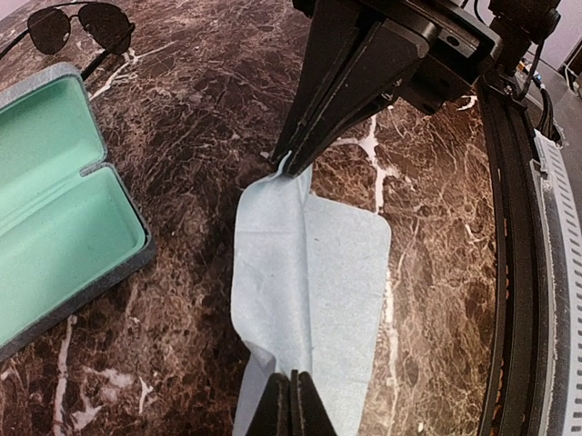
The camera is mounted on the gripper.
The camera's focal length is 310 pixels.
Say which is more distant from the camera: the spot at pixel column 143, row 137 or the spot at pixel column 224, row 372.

From the camera's viewpoint, the farther of the spot at pixel column 143, row 137 and the spot at pixel column 224, row 372 is the spot at pixel column 143, row 137.

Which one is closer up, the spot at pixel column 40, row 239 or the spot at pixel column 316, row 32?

Between the spot at pixel column 316, row 32 and the spot at pixel column 40, row 239, the nearer to the camera turns out to be the spot at pixel column 316, row 32.

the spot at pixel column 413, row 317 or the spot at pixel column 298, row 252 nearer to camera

The spot at pixel column 413, row 317 and the spot at pixel column 298, row 252 differ in depth, and the closer of them is the spot at pixel column 298, row 252.

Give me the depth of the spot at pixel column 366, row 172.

The spot at pixel column 366, row 172 has a depth from the camera of 0.202 m.

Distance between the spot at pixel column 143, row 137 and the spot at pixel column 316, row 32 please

The distance from the spot at pixel column 143, row 137 to the spot at pixel column 316, row 32 is 0.138 m.

